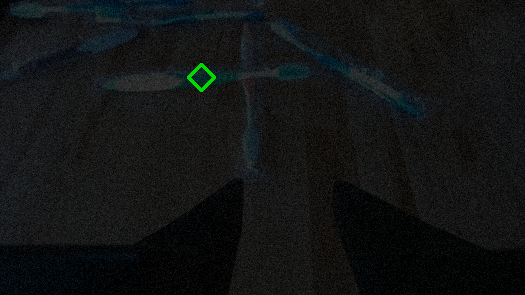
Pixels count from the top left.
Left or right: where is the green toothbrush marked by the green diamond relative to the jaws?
left
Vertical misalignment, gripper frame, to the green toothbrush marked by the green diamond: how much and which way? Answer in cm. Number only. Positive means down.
-3
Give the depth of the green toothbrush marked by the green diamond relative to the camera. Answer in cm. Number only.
24
